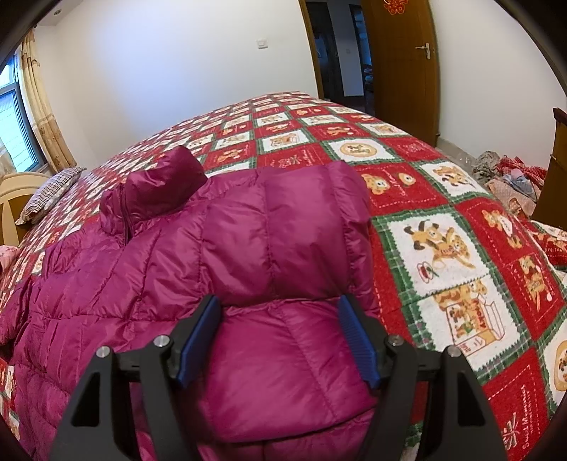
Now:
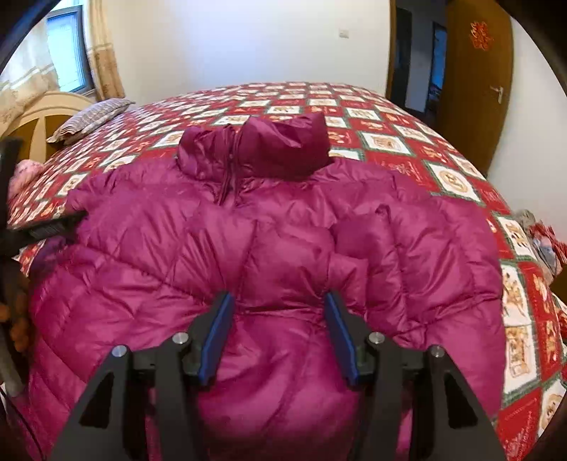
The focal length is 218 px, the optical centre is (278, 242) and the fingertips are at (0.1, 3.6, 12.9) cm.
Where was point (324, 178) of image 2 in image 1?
[195, 201]
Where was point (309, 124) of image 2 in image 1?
[168, 161]
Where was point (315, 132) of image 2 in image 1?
[176, 164]
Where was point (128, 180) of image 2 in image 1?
[70, 247]
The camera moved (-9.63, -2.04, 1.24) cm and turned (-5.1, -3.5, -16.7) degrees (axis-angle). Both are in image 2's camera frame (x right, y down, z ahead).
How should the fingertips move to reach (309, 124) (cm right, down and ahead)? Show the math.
In image 1: (168, 161)
Lens distortion: too large to triangulate
Estimated depth ~ 17.7 cm
Right of the camera ~ 2.8 cm
Down from the camera ~ -10.8 cm
Offset = (right, down, depth) - fingertips = (2.8, -10.8, 17.7) - (0.1, 3.6, 12.9) = (2.7, -14.4, 4.8) cm
Between the fingers? no
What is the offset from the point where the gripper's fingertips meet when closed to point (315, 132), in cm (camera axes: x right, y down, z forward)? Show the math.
In image 1: (176, 164)
Lens distortion: too large to triangulate
Estimated depth ~ 18.0 cm
Right of the camera ~ 3.4 cm
Down from the camera ~ -10.1 cm
Offset = (right, down, depth) - fingertips = (3.4, -10.1, 18.0) - (0.1, 3.6, 12.9) = (3.3, -13.7, 5.1) cm
Between the fingers? no
